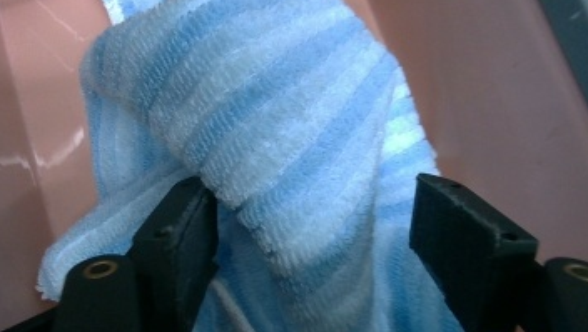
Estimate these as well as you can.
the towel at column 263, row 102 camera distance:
94 mm.
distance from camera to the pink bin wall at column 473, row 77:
152 mm.
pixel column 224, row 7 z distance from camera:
83 mm.
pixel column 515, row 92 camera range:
135 mm.
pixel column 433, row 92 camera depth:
175 mm.
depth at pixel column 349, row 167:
86 mm.
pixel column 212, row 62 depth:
79 mm.
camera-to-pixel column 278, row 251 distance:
76 mm.
